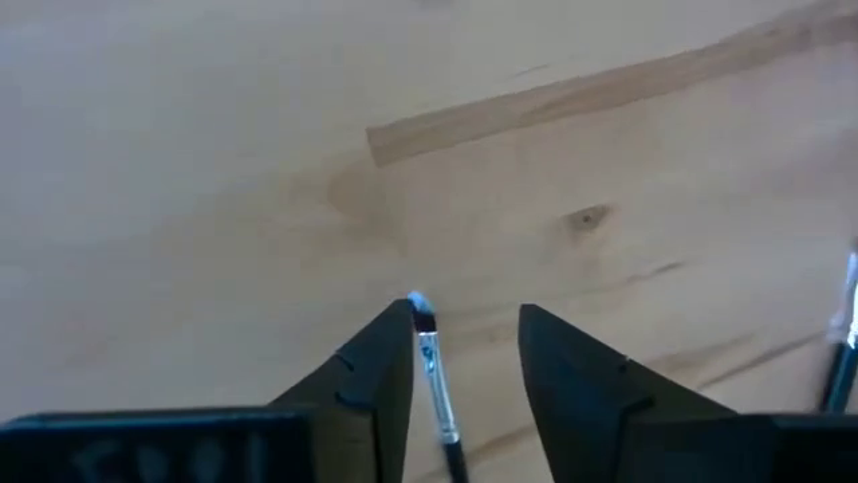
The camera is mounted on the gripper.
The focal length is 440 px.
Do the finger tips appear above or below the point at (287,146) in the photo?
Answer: below
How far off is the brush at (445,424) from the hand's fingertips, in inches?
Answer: 2.2
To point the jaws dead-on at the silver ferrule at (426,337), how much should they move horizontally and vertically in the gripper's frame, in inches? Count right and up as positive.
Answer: (-0.5, -0.8)
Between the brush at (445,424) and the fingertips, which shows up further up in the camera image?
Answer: the fingertips
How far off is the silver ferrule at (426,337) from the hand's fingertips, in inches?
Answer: 1.4
